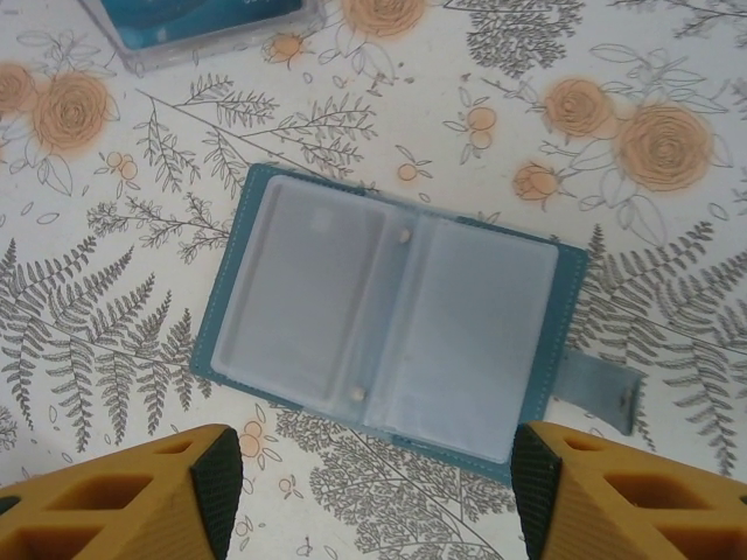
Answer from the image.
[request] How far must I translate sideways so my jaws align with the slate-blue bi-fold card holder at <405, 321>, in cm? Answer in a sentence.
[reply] Centering the tool tip on the slate-blue bi-fold card holder at <405, 321> calls for a sideways translation of 1.3 centimetres right.
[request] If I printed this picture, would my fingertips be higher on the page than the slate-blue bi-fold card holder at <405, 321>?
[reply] No.
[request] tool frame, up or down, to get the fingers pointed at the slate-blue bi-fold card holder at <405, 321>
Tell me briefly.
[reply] Move down.
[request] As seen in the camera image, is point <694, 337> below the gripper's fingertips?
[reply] No.
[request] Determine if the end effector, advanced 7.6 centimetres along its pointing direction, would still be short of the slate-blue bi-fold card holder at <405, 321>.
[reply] Yes
